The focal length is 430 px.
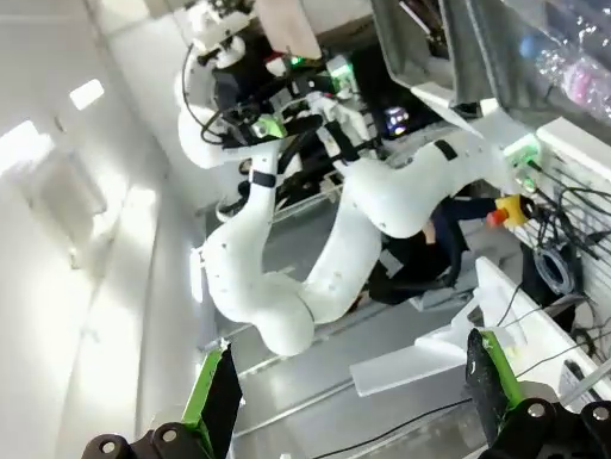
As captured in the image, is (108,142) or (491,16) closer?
(491,16)

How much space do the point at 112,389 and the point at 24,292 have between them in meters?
0.776

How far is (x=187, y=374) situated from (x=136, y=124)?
3.097m

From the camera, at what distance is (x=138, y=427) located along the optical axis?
229.7cm

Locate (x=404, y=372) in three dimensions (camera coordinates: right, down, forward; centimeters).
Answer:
(27.1, 39.5, 113.4)

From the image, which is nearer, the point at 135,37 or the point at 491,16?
the point at 491,16

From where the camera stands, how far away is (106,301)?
2.686 meters

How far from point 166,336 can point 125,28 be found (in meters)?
3.895

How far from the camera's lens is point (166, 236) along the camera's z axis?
426.6 cm

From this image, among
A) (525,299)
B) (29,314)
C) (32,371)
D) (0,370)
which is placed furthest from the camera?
(29,314)

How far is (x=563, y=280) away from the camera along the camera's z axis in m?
0.882

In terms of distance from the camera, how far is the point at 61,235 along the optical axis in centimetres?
249.4

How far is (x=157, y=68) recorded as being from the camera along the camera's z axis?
5060 millimetres

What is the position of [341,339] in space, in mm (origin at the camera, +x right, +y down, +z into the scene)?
(309, 961, 3721)

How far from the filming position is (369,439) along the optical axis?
311.0 centimetres

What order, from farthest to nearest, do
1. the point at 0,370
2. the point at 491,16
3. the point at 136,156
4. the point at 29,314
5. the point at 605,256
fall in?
the point at 136,156
the point at 29,314
the point at 0,370
the point at 605,256
the point at 491,16

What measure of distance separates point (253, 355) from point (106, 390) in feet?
5.934

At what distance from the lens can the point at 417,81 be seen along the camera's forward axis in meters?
0.755

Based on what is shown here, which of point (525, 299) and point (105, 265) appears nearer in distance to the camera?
point (525, 299)

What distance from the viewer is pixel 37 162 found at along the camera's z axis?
2.528 metres

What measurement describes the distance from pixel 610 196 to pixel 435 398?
2907 mm

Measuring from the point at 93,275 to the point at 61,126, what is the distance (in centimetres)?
130.8

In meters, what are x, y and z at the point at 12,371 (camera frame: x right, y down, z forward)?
(-1.364, 0.628, 1.606)
